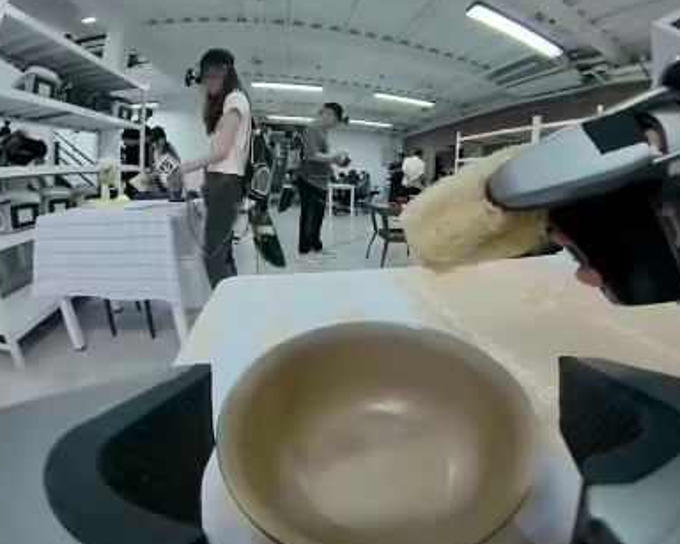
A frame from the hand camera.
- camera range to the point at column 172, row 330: 1.63 m
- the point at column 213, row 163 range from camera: 1.21 m
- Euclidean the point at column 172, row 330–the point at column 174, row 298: 0.52 m
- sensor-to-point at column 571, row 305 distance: 0.25 m
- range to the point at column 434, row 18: 2.13 m
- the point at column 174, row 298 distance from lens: 1.26 m
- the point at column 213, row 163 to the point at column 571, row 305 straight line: 1.43 m
